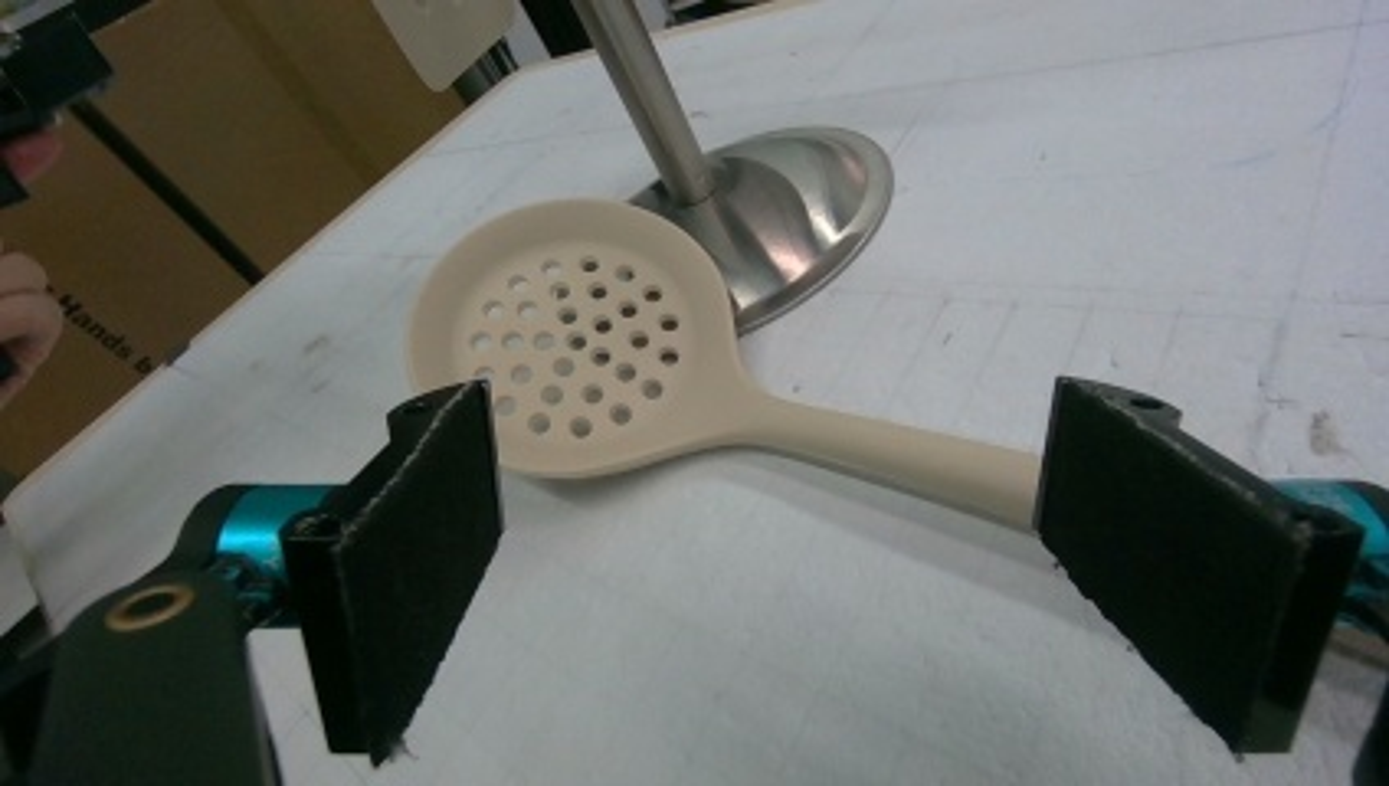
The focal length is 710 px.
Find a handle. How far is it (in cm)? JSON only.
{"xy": [961, 473], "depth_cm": 15.3}
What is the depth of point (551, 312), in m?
0.234
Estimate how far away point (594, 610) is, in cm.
18.3
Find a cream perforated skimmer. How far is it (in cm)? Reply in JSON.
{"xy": [574, 309], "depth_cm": 23.5}
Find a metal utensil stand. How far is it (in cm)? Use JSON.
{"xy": [778, 201], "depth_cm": 26.1}
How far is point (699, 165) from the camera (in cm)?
26.9
